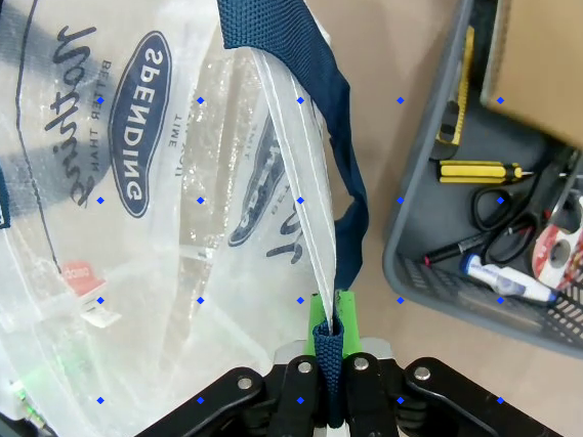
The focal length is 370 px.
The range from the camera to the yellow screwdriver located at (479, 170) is 11.9 inches.
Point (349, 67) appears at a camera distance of 13.0 inches.
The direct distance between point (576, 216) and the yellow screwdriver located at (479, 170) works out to 4.7 inches.
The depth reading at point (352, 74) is 13.0 inches.
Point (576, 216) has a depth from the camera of 11.4 inches.
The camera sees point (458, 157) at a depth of 12.5 inches.
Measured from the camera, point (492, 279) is 11.9 inches away.
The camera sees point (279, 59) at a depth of 3.9 inches.
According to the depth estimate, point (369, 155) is 13.1 inches from the camera.
